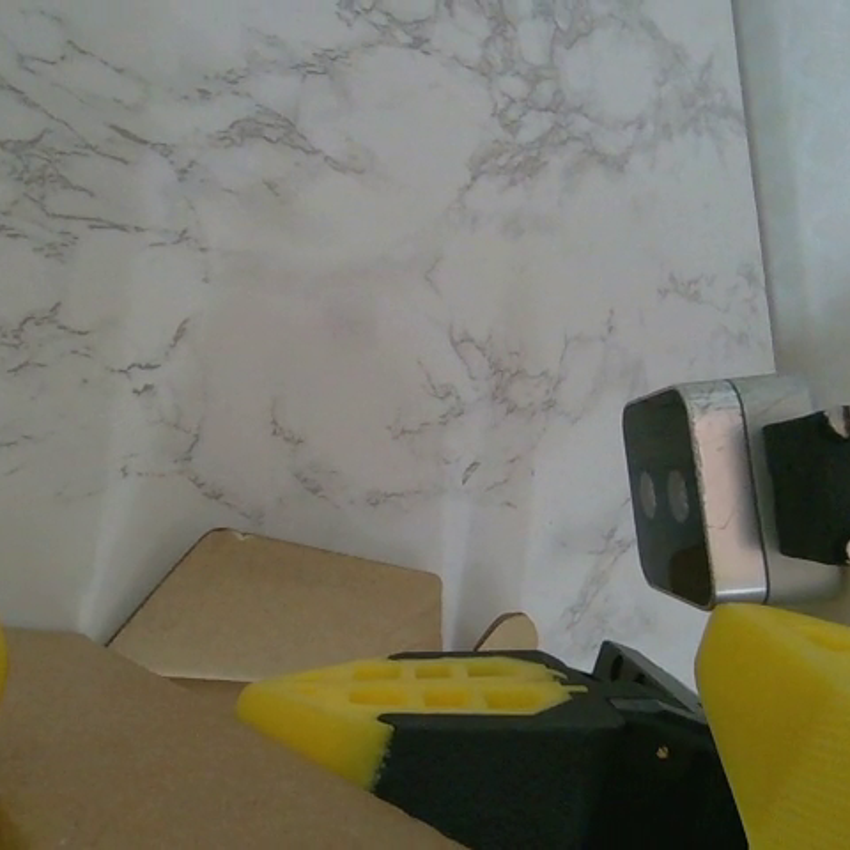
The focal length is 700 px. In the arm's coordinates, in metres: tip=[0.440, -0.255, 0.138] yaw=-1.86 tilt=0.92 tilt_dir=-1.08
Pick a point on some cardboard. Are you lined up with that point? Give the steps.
Cardboard: pixel (108, 757)
Going straight down, the gripper lands at: (41, 556)
Offset right in the picture ≈ -0.021 m (measured in the arm's xy plane; from this camera angle, the point appears right of the landing spot)
Offset up in the picture ≈ -0.020 m
Picture right, in the arm's axes = (cos(yaw), sin(yaw)) = (cos(-1.86), sin(-1.86)) = (-0.285, -0.958)
Picture up, in the arm's axes = (-sin(yaw), cos(yaw)) = (0.958, -0.285)
Move = offset right × picture right + offset up × picture up = -0.021 × (-0.285, -0.958) + (-0.020) × (0.958, -0.285) = (-0.013, 0.026) m
New position = tip + move = (0.440, -0.255) + (-0.013, 0.026) = (0.427, -0.229) m
Distance to move = √((-0.013)² + 0.026²) = 0.029 m
Lined up (within 0.02 m)? 0.029 ≥ 0.02, so no
